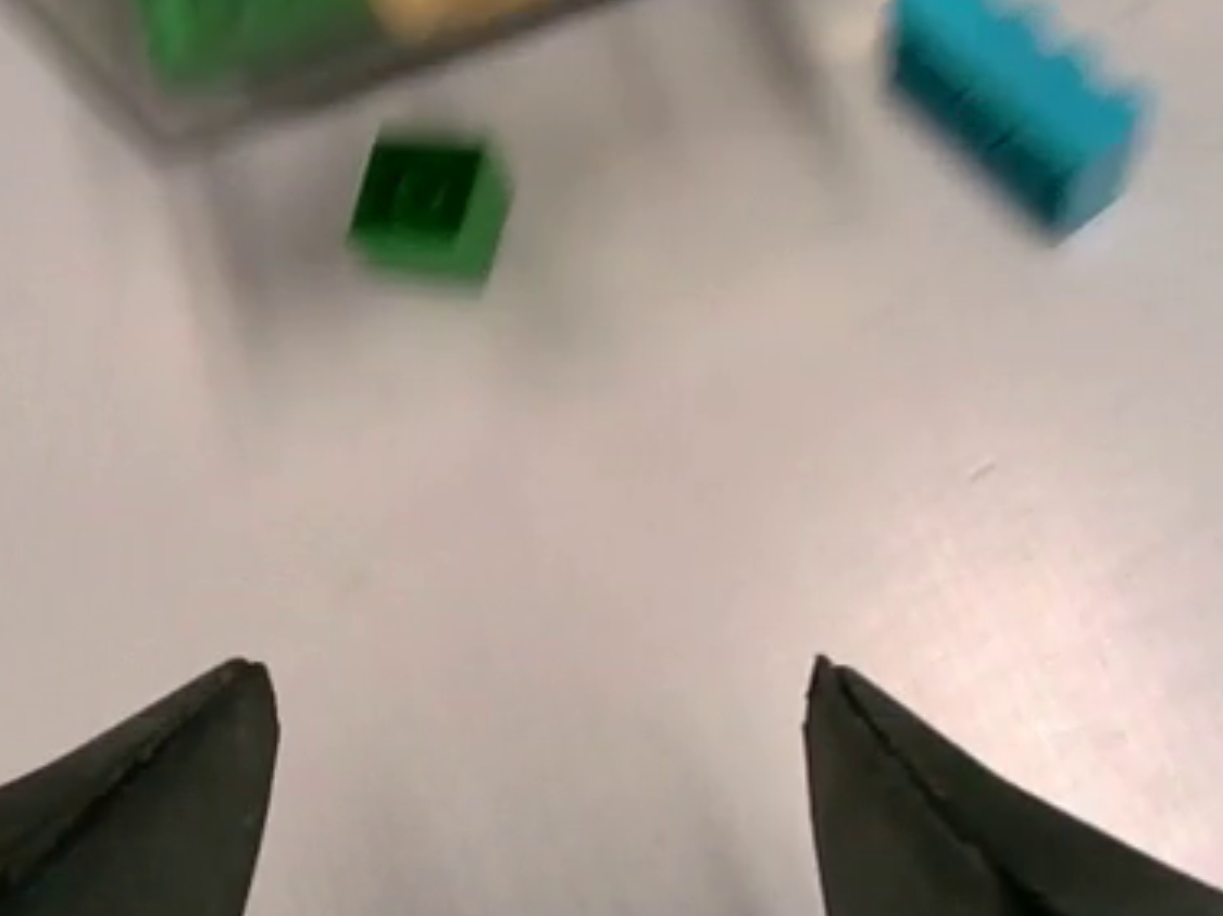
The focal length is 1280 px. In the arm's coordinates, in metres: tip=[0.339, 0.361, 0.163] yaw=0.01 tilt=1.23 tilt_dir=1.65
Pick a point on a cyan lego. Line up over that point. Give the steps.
Cyan lego: pixel (976, 60)
Going straight down, the gripper lands at: (692, 838)
Error right in the image ≈ 0.074 m
Error up in the image ≈ 0.166 m
Image right, in the arm's axes = (cos(yaw), sin(yaw)) = (cos(0.01), sin(0.01)) = (1.000, 0.010)
Image up, in the arm's axes = (-sin(yaw), cos(yaw)) = (-0.010, 1.000)
Move = error right × image right + error up × image up = 0.074 × (1.000, 0.010) + 0.166 × (-0.010, 1.000) = (0.072, 0.167) m
New position = tip + move = (0.339, 0.361) + (0.072, 0.167) = (0.411, 0.528) m
Length of the move = √(0.072² + 0.167²) = 0.182 m
Lined up before moving (within 0.02 m)? 0.182 ≥ 0.02, so no
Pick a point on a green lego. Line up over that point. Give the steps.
Green lego: pixel (435, 193)
Going straight down, the gripper lands at: (692, 838)
Error right in the image ≈ -0.059 m
Error up in the image ≈ 0.160 m
Image right, in the arm's axes = (cos(yaw), sin(yaw)) = (cos(0.01), sin(0.01)) = (1.000, 0.010)
Image up, in the arm's axes = (-sin(yaw), cos(yaw)) = (-0.010, 1.000)
Move = error right × image right + error up × image up = -0.059 × (1.000, 0.010) + 0.160 × (-0.010, 1.000) = (-0.061, 0.159) m
New position = tip + move = (0.339, 0.361) + (-0.061, 0.159) = (0.278, 0.520) m
Length of the move = √((-0.061)² + 0.159²) = 0.170 m
Lined up before moving (within 0.02 m)? 0.170 ≥ 0.02, so no
